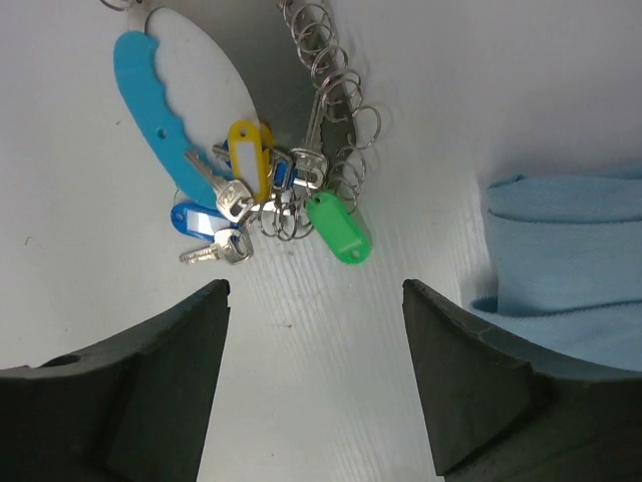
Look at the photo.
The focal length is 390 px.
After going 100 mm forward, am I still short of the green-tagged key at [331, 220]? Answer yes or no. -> No
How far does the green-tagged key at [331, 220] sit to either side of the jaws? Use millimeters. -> 8 mm to the right
